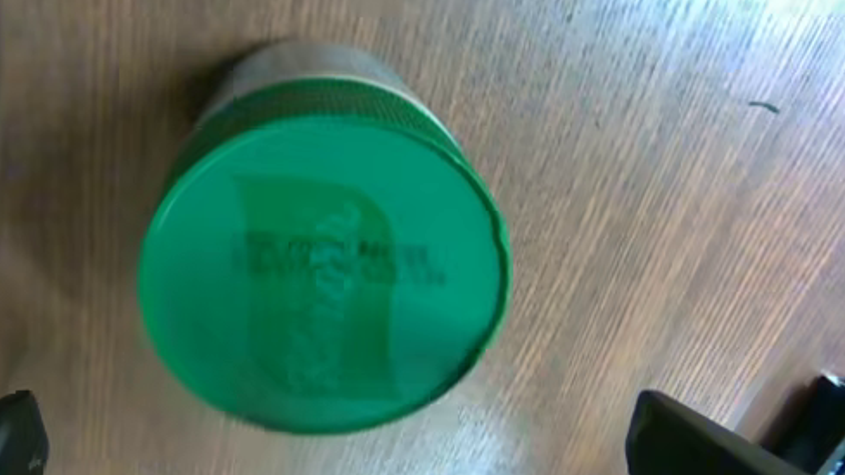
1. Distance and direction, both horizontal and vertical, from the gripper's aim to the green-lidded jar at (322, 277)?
left 0.003 m, up 0.021 m
